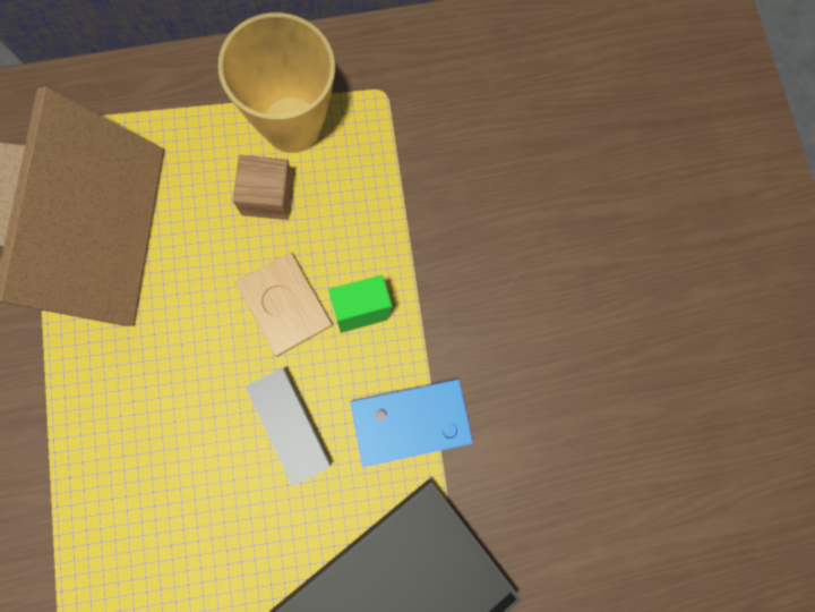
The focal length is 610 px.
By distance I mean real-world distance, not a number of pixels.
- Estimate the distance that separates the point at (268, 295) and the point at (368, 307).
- 10.6 centimetres.
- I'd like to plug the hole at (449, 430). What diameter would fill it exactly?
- 1.2 centimetres.
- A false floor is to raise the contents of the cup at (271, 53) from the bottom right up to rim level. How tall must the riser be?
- 8.7 centimetres.
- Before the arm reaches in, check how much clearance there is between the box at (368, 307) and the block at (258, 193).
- 8.0 centimetres.
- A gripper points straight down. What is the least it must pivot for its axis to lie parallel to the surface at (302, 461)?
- 90°.
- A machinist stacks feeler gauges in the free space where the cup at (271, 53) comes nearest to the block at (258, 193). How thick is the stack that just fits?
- 1.3 centimetres.
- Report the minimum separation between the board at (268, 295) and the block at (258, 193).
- 2.9 centimetres.
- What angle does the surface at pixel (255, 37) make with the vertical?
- 8°.
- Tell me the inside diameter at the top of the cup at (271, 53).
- 7.4 centimetres.
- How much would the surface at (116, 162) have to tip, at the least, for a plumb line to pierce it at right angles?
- 59°.
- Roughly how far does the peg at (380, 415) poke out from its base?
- 0.9 centimetres.
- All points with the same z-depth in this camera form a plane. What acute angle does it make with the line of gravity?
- 80°.
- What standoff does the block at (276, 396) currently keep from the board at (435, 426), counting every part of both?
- 2.3 centimetres.
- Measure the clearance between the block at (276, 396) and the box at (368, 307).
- 5.2 centimetres.
